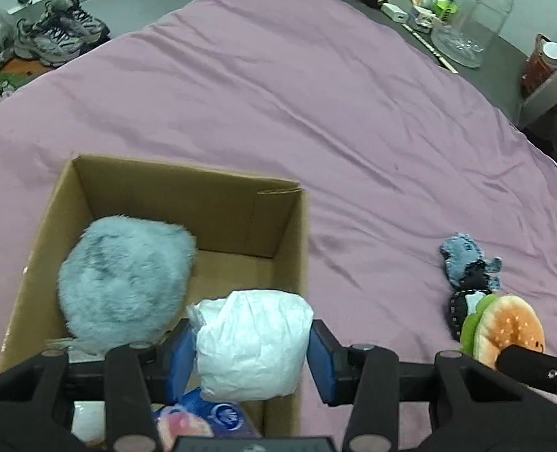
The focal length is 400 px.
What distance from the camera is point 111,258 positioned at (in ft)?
0.75

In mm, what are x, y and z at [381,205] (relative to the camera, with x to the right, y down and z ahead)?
(100, -20, 380)

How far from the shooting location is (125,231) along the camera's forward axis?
0.24m

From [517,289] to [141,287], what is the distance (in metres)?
0.37

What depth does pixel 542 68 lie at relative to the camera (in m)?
0.63

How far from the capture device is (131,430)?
6.2 cm

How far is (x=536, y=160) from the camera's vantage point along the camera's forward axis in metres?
0.50

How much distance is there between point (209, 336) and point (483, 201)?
40.6 cm

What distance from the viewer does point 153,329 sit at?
0.738 ft

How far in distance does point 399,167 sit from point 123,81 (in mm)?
311

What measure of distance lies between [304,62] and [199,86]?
0.14m

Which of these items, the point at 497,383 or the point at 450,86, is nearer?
the point at 497,383

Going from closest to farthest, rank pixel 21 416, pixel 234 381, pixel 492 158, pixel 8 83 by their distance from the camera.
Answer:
pixel 21 416 → pixel 234 381 → pixel 492 158 → pixel 8 83

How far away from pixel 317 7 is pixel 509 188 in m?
0.39

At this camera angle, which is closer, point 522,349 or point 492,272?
point 522,349

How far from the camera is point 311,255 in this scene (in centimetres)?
33.2

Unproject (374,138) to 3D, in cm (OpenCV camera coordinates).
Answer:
(10.7, -9.6, 43.0)

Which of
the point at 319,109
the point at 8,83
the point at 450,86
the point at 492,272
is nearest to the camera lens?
the point at 492,272

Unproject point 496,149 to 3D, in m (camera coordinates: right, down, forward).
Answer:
(0.295, -0.103, 0.478)

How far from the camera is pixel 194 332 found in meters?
0.13

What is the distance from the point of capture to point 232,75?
42.6cm

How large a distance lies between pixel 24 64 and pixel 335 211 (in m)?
1.10

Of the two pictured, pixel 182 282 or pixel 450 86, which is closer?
pixel 182 282
